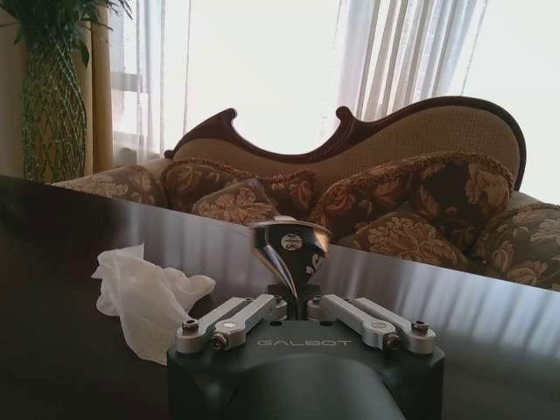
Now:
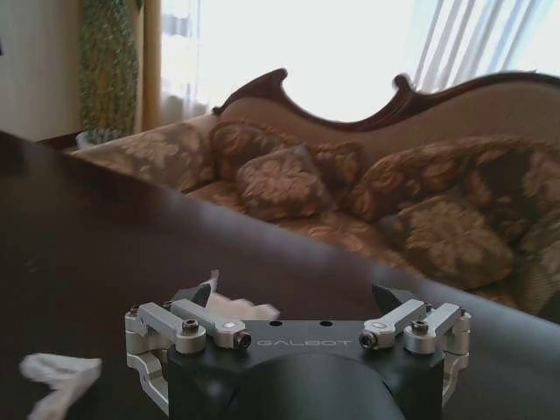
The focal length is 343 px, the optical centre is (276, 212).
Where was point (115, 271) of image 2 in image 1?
[26, 262]
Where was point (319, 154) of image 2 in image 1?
[273, 185]
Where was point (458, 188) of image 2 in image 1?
[409, 203]
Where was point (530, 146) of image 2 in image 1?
[465, 158]
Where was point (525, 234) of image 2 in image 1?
[476, 240]
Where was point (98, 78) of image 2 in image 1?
[43, 130]
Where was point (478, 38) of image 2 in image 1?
[406, 75]
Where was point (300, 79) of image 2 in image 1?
[250, 122]
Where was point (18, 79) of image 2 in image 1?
out of view
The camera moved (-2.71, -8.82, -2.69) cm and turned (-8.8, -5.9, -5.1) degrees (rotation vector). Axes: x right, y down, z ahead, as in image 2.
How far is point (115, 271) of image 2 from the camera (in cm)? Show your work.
In image 1: (26, 262)
Lens distortion: small
Corrected for the turn = (26, 262) rotated by (8.8, 5.9, 5.1) degrees = (77, 188)
Parallax in y = 188 - 271 = -83 px
Pixels from centre = 188 - 212 = -24 px
Depth = (focal length * move down - pixels from centre * move ahead) / parallax = (343 * (-8.82) - (-24) * (-2.69)) / (-83) = (-3025.26 - 64.56) / (-83) = -3089.82 / (-83) = 37.2 cm
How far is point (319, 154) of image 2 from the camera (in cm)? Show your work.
In image 1: (273, 185)
Lens distortion: small
Corrected for the turn = (273, 185) rotated by (8.8, 5.9, 5.1) degrees = (314, 132)
Parallax in y = 132 - 154 = -22 px
Pixels from centre = 132 - 212 = -80 px
Depth = (focal length * move down - pixels from centre * move ahead) / parallax = (343 * (-8.82) - (-80) * (-2.69)) / (-22) = (-3025.26 - 215.2) / (-22) = -3240.46 / (-22) = 147.3 cm
